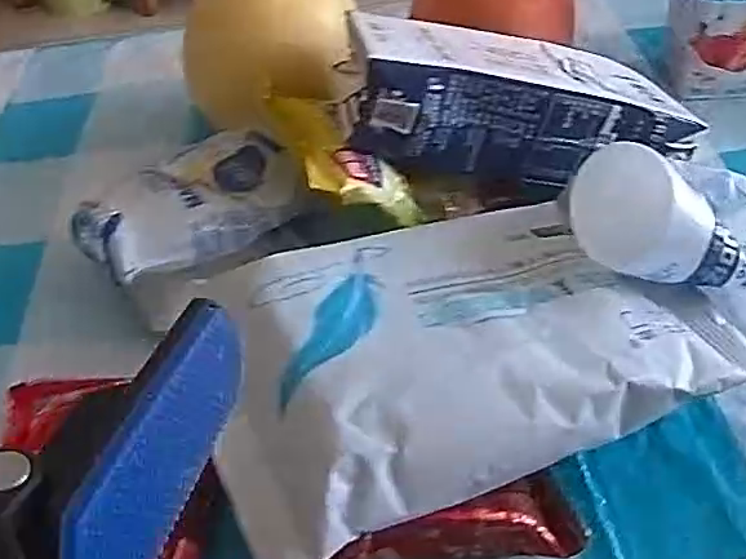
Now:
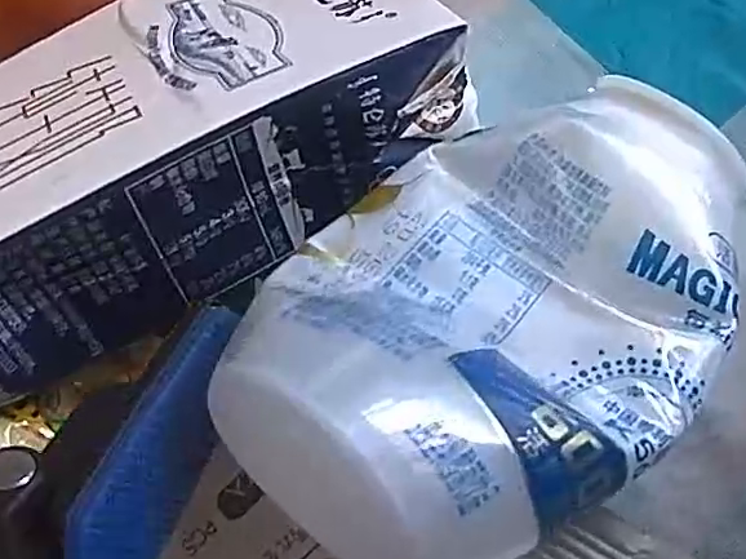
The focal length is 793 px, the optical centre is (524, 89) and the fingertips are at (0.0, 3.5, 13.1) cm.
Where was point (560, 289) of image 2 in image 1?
[720, 219]
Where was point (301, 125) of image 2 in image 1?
[626, 123]
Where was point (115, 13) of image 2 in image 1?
[536, 43]
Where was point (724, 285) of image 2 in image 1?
out of view
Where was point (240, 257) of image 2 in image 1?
[559, 163]
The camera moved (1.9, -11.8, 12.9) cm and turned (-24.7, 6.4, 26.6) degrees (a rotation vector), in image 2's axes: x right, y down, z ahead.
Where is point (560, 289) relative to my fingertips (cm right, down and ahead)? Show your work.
Match in image 1: (720, 219)
Lens distortion: small
Corrected for the turn = (720, 219) rotated by (24.7, -6.4, -26.6) degrees = (594, -201)
Parallax in y = -201 - 289 = -490 px
Pixels from centre = -201 - 89 = -290 px
Depth = (focal length * move down - pixels from centre * move ahead) / parallax = (793 * (-11.8) - (-290) * 12.9) / (-490) = (-9357.4 - (-3741)) / (-490) = -5616.4 / (-490) = 11.5 cm
Right of the camera = (x - centre x) * depth / focal length = (560 - 524) * 11.5 / 793 = 0.5 cm
Down from the camera = (y - centre y) * depth / focal length = (289 - 89) * 11.5 / 793 = 2.9 cm
From the fingertips = (right, down, depth) - fingertips = (0.5, 2.9, 11.5) - (0.0, 3.5, 13.1) = (0.5, -0.6, -1.6) cm
If I closed now, would that point be between the fingertips? yes
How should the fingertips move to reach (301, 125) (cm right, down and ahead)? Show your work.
Match in image 1: (626, 123)
Lens distortion: small
Corrected for the turn = (626, 123) rotated by (24.7, -6.4, -26.6) degrees = (465, -255)
Parallax in y = -255 - 125 = -380 px
Pixels from centre = -255 - 89 = -344 px
Depth = (focal length * move down - pixels from centre * move ahead) / parallax = (793 * (-11.8) - (-344) * 12.9) / (-380) = (-9357.4 - (-4437.6)) / (-380) = -4919.8 / (-380) = 12.9 cm
Right of the camera = (x - centre x) * depth / focal length = (301 - 524) * 12.9 / 793 = -3.6 cm
Down from the camera = (y - centre y) * depth / focal length = (125 - 89) * 12.9 / 793 = 0.6 cm
From the fingertips = (right, down, depth) - fingertips = (-3.6, 0.6, 12.9) - (0.0, 3.5, 13.1) = (-3.6, -2.9, -0.2) cm
If I closed now, would that point be between the fingertips? no
